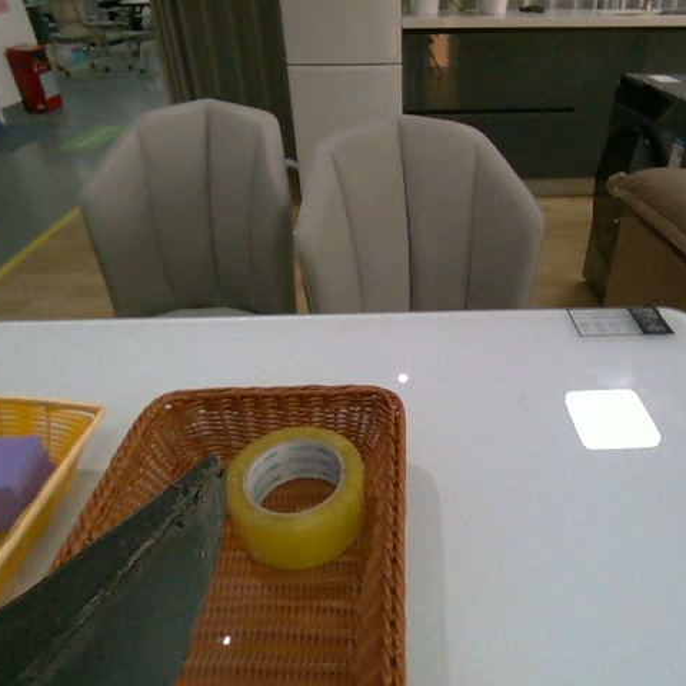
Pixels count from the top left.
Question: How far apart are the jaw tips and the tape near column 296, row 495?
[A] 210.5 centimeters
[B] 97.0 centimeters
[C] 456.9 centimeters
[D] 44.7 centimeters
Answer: [D]

